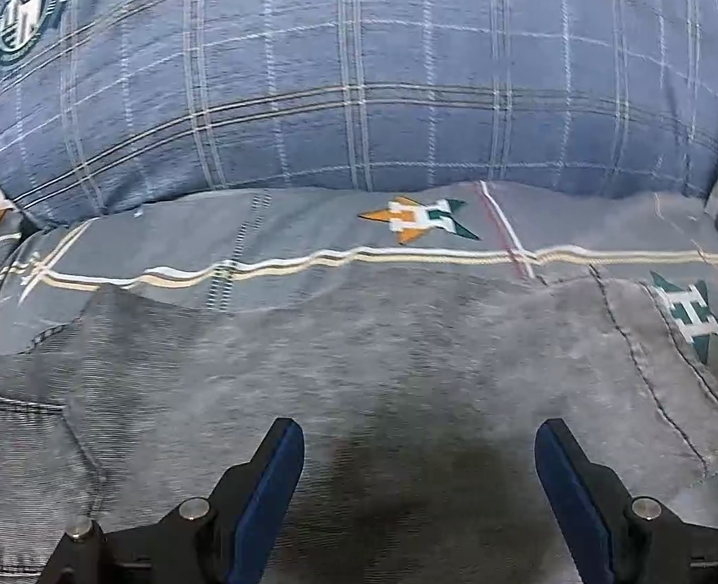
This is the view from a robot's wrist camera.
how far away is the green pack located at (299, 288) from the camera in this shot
green pack not visible
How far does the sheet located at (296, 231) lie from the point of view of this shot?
approx. 34.5 cm
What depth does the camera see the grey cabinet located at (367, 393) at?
no grey cabinet visible
